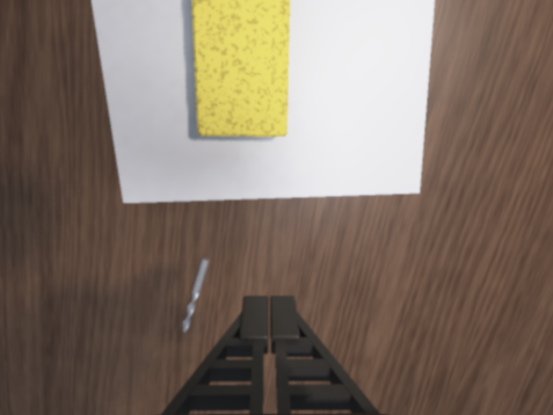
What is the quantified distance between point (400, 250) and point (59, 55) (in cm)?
32.6

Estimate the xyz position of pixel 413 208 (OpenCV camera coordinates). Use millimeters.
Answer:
(116, -1, 320)

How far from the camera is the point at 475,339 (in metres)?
0.366

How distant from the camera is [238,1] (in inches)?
9.38

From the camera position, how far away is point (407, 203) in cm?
31.9

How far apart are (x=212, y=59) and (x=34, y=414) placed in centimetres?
41.0

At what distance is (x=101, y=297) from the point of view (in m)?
0.346

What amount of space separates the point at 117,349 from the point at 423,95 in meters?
0.364

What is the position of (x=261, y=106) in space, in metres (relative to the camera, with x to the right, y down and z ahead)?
(-0.012, -0.075, 0.262)

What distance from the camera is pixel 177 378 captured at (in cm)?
37.8

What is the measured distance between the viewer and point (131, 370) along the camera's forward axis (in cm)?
37.4

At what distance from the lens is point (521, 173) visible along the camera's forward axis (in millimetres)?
311

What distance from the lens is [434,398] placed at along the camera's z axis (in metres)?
0.389
